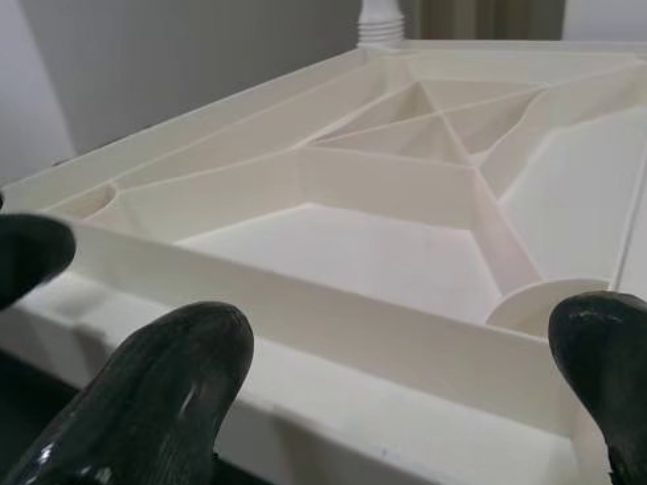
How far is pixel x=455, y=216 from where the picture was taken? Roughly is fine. Depth: 22 centimetres.
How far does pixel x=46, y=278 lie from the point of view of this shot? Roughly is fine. It's roughly 14 centimetres from the lens.
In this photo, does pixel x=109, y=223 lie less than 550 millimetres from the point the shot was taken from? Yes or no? yes
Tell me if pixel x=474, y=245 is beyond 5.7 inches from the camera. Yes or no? yes
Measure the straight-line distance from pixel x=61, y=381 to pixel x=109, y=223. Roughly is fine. Straight line: 7 centimetres.
